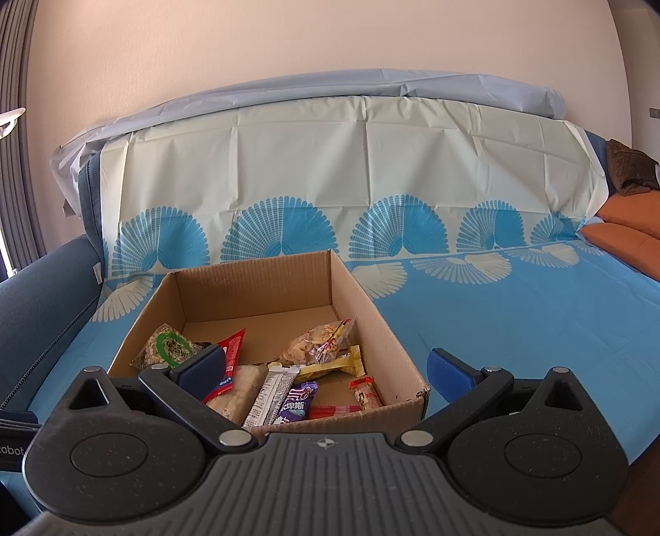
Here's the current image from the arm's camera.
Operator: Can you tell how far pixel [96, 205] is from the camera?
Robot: Depth: 0.646 metres.
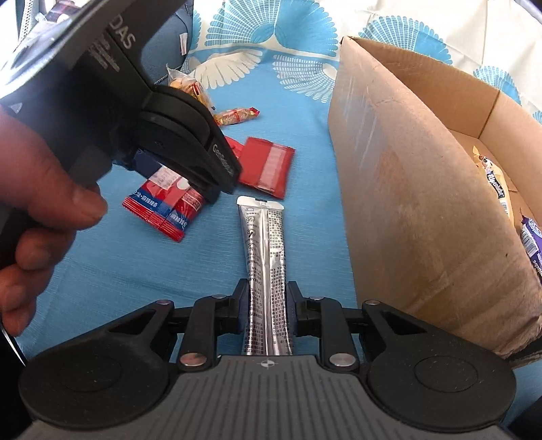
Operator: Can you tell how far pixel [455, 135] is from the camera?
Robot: Depth: 0.292 metres.
